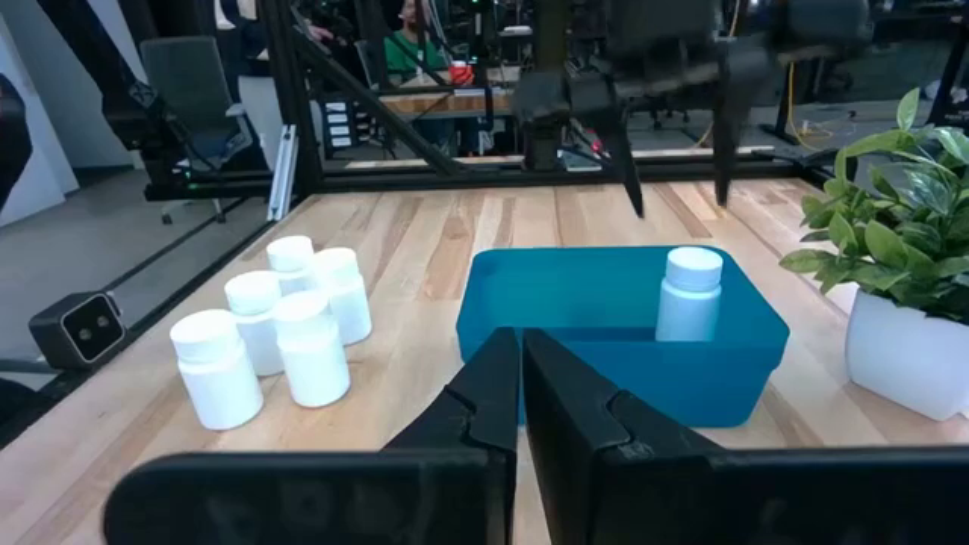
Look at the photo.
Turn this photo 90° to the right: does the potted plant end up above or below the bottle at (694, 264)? Below.
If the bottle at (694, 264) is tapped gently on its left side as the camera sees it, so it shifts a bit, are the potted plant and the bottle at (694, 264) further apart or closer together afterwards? Closer together.
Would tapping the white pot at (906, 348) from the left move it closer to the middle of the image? No.
